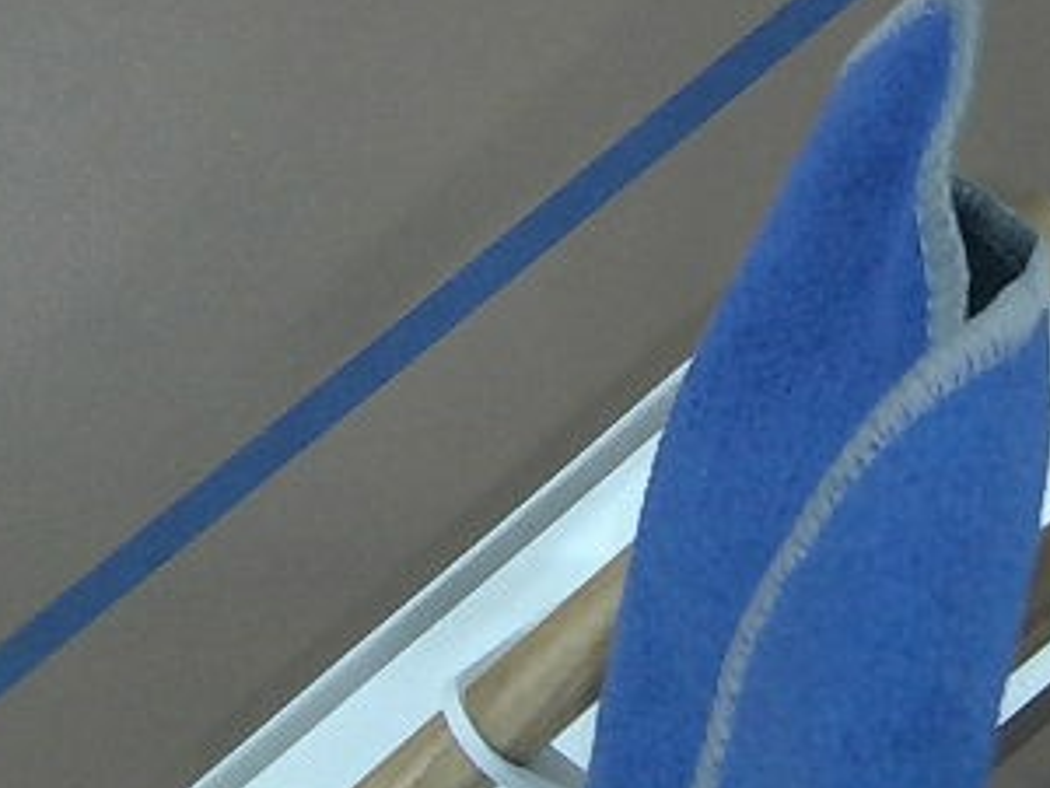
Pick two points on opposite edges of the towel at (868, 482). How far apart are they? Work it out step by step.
True size ≈ 4.7 cm
Opposite edges: (664, 440), (1037, 518)
Apparent size = √((1037 - 664)² + (518 - 440)²) = 381 px
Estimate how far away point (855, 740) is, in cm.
16.3
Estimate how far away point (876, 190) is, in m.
0.21
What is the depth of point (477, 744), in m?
0.25
